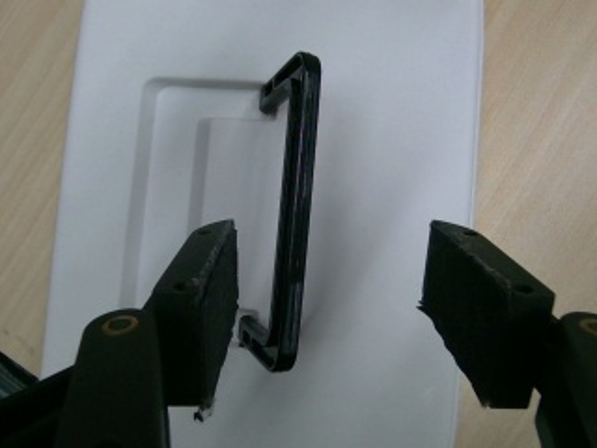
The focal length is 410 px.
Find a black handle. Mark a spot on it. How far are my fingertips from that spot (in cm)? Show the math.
Where the fingertips would meet: pixel (331, 251), depth ≈ 11.4 cm
Black handle: pixel (291, 86), depth ≈ 13.7 cm
Forward = object depth - fingertip depth = 13.7 - 11.4 = 2.3 cm
Right of the fingertips ≈ -1.1 cm
Down from the fingertips ≈ -5.4 cm
Distance = √(forward² + right² + down²) = √(2.3² + (-1.1)² + (-5.4)²) = 6.0 cm
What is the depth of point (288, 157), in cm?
13.1
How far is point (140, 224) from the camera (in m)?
0.17
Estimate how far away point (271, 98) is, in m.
0.16
